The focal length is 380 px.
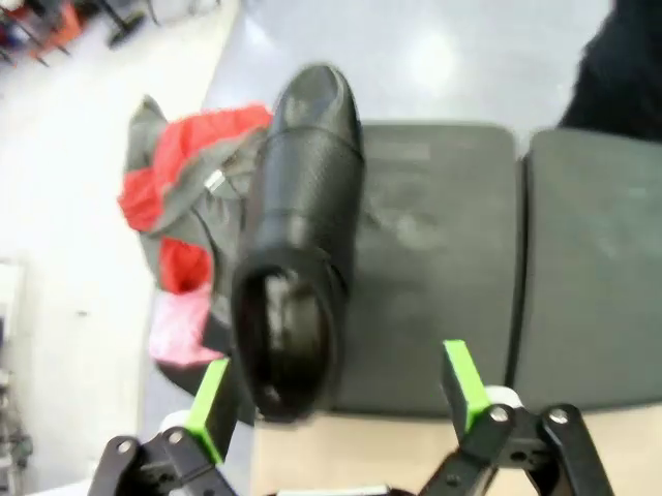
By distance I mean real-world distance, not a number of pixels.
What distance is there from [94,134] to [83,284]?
2.904 feet

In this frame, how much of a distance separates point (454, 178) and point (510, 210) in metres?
0.052

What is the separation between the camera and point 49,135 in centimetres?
191.8

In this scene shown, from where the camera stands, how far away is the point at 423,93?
1401 millimetres

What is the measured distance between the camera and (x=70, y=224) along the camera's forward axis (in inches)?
65.35

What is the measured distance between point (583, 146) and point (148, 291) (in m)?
1.569

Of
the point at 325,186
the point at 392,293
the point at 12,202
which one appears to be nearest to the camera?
the point at 325,186

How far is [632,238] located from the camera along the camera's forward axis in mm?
253

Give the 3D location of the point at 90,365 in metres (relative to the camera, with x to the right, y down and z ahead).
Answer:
(-1.120, 0.514, 1.436)

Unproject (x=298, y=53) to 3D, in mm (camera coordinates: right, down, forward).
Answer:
(-161, -951, 1599)

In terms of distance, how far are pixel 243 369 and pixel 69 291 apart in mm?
1829

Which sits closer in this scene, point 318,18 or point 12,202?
point 318,18

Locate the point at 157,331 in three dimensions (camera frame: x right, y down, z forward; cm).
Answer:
(-47.0, 20.7, 92.4)

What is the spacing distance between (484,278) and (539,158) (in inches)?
4.28

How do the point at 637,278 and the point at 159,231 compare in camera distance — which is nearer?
the point at 637,278

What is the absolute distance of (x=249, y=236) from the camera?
9.34 inches

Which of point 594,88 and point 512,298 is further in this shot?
point 594,88

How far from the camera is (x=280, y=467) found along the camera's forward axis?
0.361 metres

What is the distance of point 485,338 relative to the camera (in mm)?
282

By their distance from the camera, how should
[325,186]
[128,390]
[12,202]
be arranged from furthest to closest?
[12,202] > [128,390] > [325,186]

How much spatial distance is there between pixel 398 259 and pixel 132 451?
241mm

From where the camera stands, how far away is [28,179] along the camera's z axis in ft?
6.115

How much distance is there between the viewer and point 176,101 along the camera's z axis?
169.0 cm
